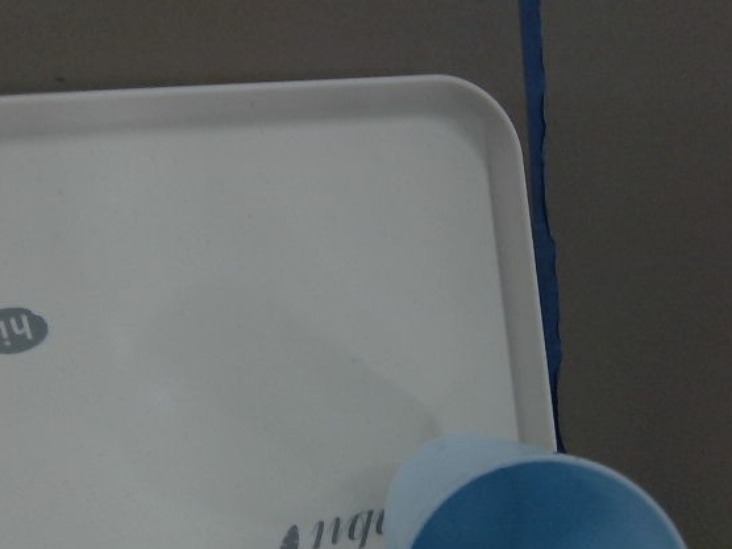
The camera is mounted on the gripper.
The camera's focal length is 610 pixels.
### Distance from camera to the spot at pixel (587, 28): does it exceed 130 mm?
Yep

### If you stretched a string from the spot at pixel (1, 379) straight to the spot at pixel (337, 460), how long would it be? Reply in plain English.
Measured point to point, the spot at pixel (1, 379) and the spot at pixel (337, 460) are 128 mm apart.

### the depth at the spot at pixel (223, 74)? Reply in plain English.
Seen from the camera, the spot at pixel (223, 74) lies at a depth of 239 mm.

### Measure the spot at pixel (710, 42) to the spot at pixel (87, 529), straight line. Reply in plain English.
The real-world distance between the spot at pixel (710, 42) and the spot at pixel (87, 529) is approximately 343 mm.

### Which one's further back, the spot at pixel (710, 42) or the spot at pixel (337, 460)? Reply in plain English.
Comparing how far the spot at pixel (710, 42) and the spot at pixel (337, 460) are from the camera, the farther is the spot at pixel (710, 42).

